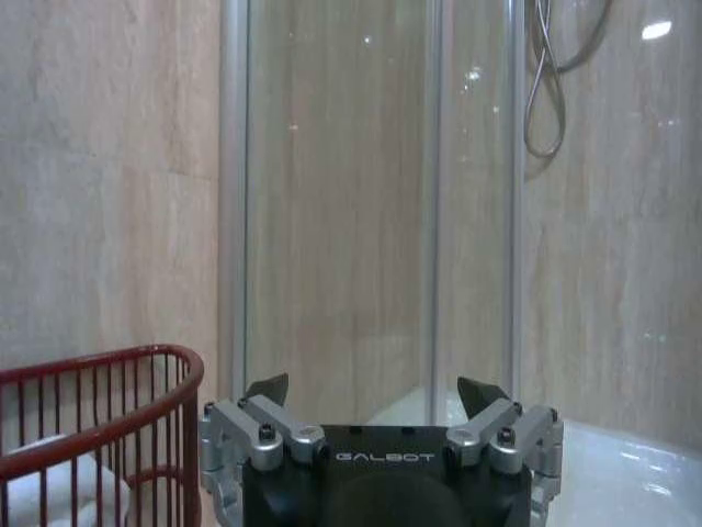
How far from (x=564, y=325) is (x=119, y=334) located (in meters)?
1.016

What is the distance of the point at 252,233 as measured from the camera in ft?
1.874

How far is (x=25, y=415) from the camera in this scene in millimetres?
382

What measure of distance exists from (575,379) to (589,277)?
208 millimetres

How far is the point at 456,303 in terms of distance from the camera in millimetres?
394

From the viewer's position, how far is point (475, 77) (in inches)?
15.39

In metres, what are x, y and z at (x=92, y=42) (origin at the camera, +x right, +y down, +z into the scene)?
(-0.316, -0.206, 0.432)

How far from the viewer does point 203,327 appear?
0.549m

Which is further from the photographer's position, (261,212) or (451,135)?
(261,212)

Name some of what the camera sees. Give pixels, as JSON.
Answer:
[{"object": "glass shower door", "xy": [362, 210]}]

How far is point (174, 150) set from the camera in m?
0.515

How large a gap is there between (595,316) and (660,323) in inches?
5.21

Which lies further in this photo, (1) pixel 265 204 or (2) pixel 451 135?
(1) pixel 265 204

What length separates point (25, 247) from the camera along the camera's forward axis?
383mm

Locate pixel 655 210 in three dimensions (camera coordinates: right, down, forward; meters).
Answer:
(0.744, -0.109, 0.880)

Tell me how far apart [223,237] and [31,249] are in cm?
22.8

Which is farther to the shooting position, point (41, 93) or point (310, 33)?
point (310, 33)

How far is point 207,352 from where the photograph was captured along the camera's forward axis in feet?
1.817
